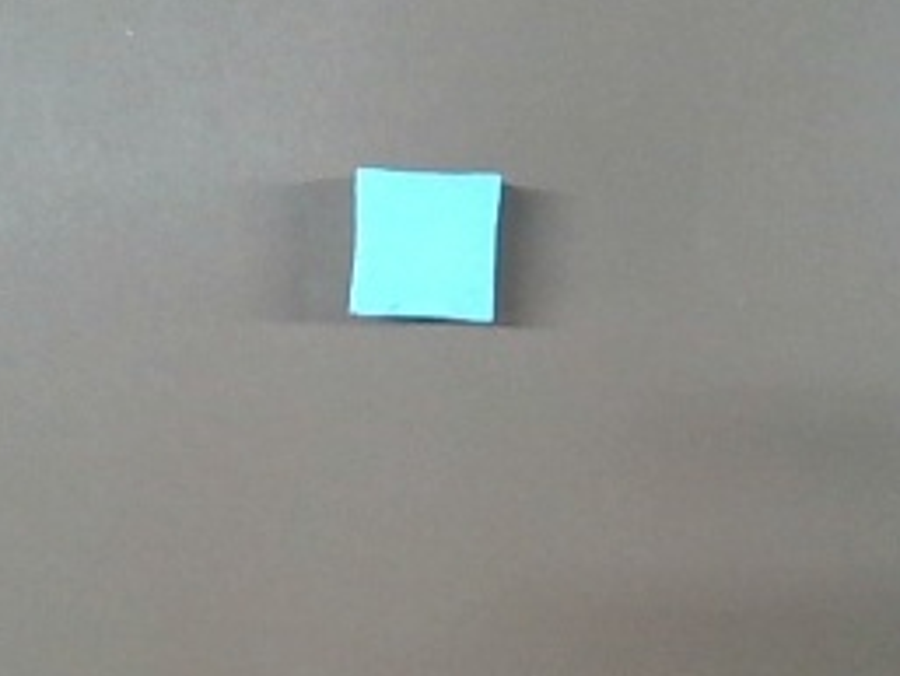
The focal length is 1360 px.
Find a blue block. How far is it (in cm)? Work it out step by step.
Pixel: (425, 225)
Opposite edges: (424, 316), (429, 172)
Size in pixels = sqrt((429 - 424)**2 + (316 - 172)**2) = 144 px
Physical size ~ 5.7 cm
Distance = focal length * physical size / size in pixels = 1360 * 5.7 / 144 = 53.8 cm
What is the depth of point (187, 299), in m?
0.615
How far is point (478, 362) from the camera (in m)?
0.616
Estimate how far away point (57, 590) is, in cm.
63.7
